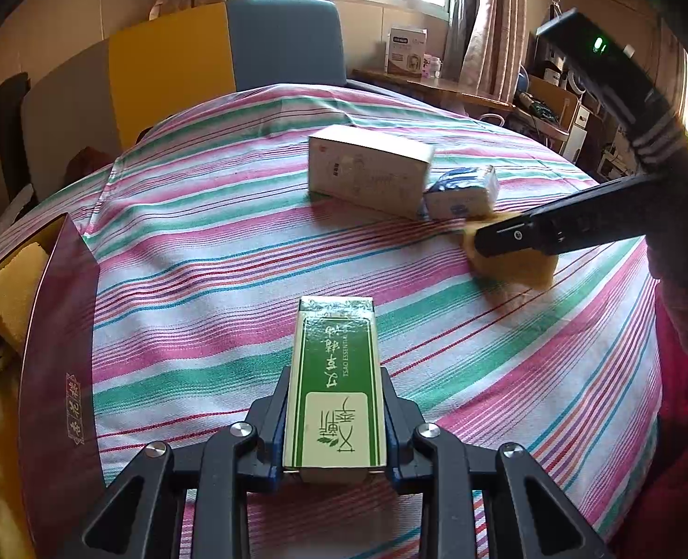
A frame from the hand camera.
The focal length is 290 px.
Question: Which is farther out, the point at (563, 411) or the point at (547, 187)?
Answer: the point at (547, 187)

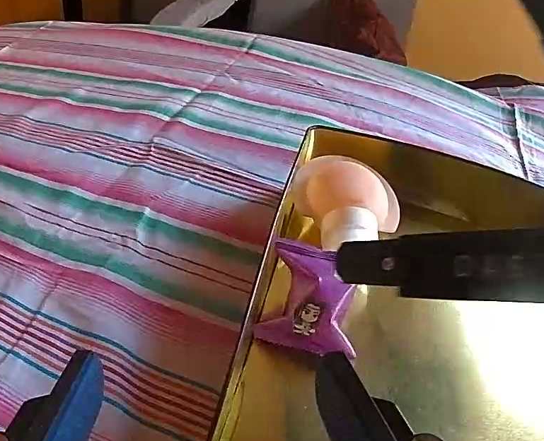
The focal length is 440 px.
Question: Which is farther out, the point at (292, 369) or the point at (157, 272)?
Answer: the point at (157, 272)

